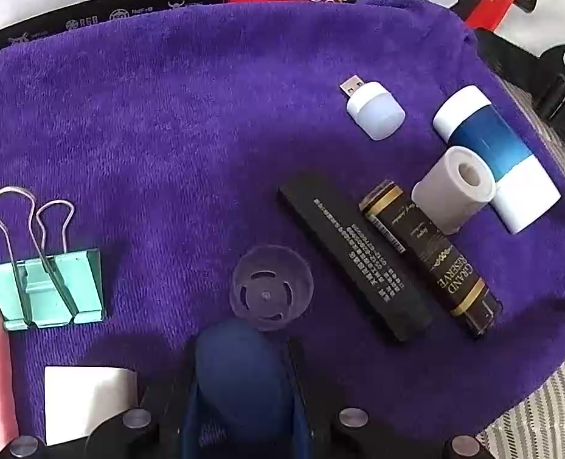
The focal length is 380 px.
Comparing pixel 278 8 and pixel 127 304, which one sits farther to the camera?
pixel 278 8

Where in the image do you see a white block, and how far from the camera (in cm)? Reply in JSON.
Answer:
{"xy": [87, 402], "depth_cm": 8.6}

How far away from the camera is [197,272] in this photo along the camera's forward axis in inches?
5.35

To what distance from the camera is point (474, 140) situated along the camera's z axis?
6.57 inches

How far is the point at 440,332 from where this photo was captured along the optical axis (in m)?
0.14

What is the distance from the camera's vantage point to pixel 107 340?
117 millimetres

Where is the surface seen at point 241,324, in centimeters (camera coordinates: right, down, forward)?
(-1.1, 2.6, 10.2)

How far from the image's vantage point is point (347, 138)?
181mm

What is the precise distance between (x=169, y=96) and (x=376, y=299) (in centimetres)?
13.3

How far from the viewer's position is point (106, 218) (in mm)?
138

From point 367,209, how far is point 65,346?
130 mm

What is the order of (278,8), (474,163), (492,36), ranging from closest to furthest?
(474,163) → (278,8) → (492,36)

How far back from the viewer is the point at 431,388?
0.13 metres

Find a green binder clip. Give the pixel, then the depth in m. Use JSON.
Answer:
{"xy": [48, 287], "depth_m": 0.108}

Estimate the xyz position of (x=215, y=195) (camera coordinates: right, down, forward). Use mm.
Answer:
(-27, -14, 152)

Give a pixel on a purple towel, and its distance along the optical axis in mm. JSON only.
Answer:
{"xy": [157, 123], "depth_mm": 163}

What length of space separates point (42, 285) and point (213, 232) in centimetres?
6.8

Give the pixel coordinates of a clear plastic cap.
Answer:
(271, 288)

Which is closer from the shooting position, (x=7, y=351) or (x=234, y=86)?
(x=7, y=351)

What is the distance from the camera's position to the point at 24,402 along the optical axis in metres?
0.10

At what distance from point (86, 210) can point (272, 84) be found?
0.11 m
